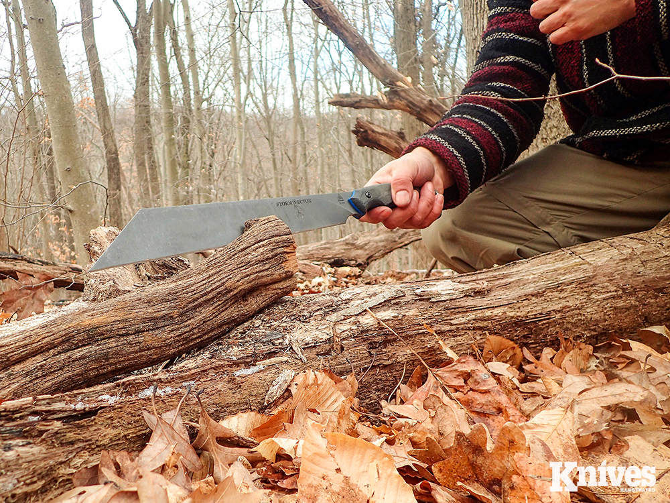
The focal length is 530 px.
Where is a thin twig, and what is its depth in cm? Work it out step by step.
Location: (421, 361)
Edges: (368, 307), (471, 416)
Apparent size = sqrt((471 - 368)^2 + (416 - 307)^2) = 150 px
Real size ≈ 16.0 cm
Distance = focal length * real size / apparent size = 530 * 16.0 / 150 = 56.5 cm
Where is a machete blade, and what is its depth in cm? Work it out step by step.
Location: (223, 223)
Edges: (92, 265), (390, 193)
Apparent size = sqrt((390 - 92)^2 + (265 - 193)^2) = 307 px
Real size ≈ 36.9 cm
Distance = focal length * real size / apparent size = 530 * 36.9 / 307 = 63.7 cm
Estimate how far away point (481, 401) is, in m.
0.528
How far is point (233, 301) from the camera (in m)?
0.599
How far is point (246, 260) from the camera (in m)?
0.609
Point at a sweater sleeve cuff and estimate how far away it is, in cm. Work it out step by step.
Location: (452, 167)
Edges: (423, 136), (464, 199)
Apparent size = sqrt((464 - 423)^2 + (199 - 136)^2) = 75 px
Real size ≈ 11.6 cm
Distance = focal length * real size / apparent size = 530 * 11.6 / 75 = 82.0 cm
